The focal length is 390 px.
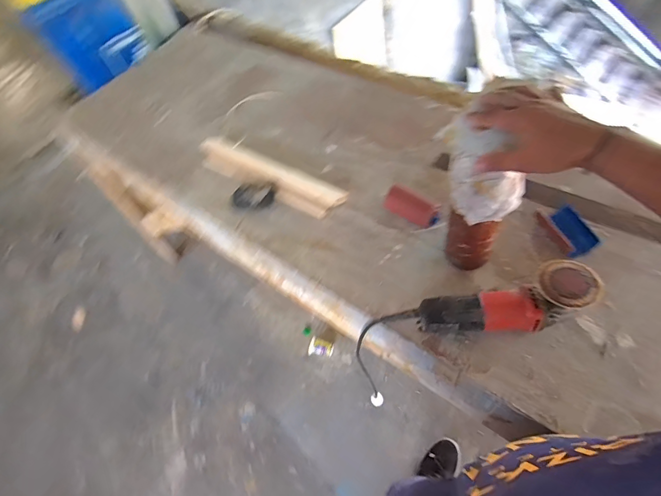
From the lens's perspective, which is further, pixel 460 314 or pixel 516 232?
pixel 516 232

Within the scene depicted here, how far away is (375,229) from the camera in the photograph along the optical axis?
32.37 inches

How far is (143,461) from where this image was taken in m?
1.342

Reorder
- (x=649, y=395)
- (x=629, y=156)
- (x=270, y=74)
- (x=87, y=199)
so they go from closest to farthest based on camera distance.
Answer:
1. (x=629, y=156)
2. (x=649, y=395)
3. (x=270, y=74)
4. (x=87, y=199)

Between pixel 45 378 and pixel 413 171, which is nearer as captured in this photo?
pixel 413 171

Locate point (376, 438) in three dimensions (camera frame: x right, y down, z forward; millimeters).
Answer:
(156, 642, 1315)

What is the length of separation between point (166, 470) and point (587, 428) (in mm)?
1309

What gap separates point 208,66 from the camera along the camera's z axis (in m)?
1.296

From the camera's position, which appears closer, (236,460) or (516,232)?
(516,232)

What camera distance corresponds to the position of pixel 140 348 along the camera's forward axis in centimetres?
152.5

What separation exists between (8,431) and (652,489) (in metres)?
1.884

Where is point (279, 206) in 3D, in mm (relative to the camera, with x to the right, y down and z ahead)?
(-116, -94, 890)

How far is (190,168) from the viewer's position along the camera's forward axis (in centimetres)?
101.1

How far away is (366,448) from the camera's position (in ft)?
4.293

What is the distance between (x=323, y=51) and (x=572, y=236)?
120.7 centimetres

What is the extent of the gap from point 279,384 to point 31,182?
184.0 centimetres

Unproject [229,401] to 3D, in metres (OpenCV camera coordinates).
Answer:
(-0.370, 0.562, 1.434)

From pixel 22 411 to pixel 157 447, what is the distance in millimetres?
553

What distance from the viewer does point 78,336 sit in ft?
5.311

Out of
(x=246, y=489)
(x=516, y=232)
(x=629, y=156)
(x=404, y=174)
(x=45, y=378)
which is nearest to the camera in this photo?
(x=629, y=156)

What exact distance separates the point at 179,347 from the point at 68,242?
2.861 ft

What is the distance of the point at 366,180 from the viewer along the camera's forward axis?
92.5cm

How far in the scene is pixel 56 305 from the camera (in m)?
1.712
